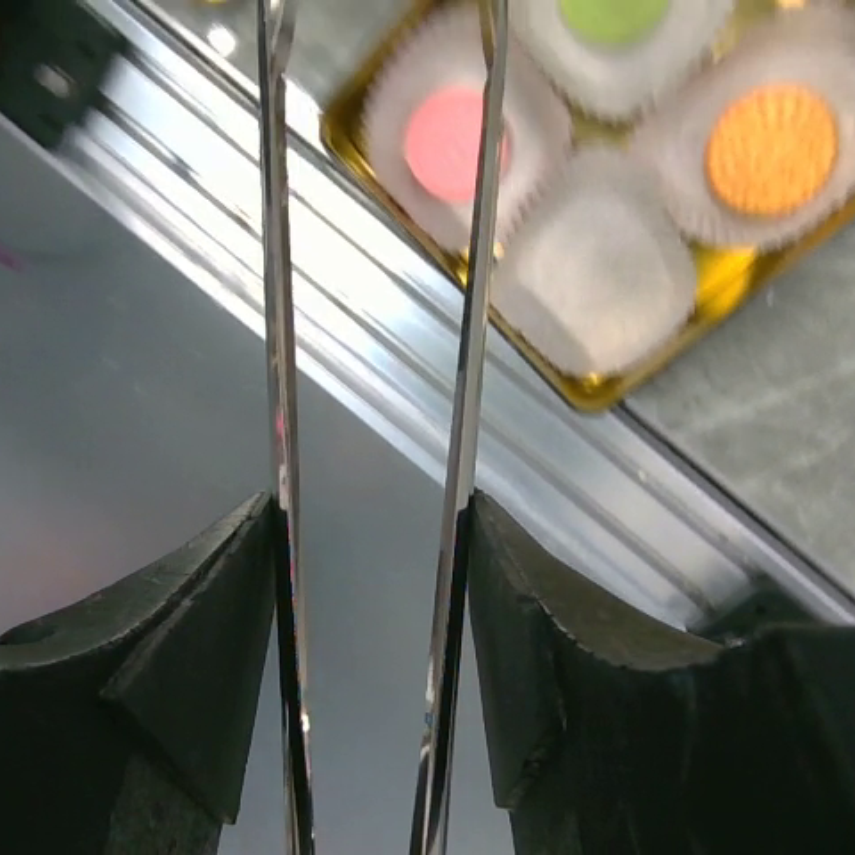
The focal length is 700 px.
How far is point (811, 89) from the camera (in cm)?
26.8
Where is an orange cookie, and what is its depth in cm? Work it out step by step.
Position in the image: (772, 148)
Opposite edges: (772, 86), (772, 216)
Size in pixels = 216 − 86 = 130 px
Real size ≈ 4.9 cm
Distance = focal length × real size / size in pixels = 700 × 4.9 / 130 = 26.4 cm
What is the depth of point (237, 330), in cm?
37.7
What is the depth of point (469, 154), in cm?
30.9
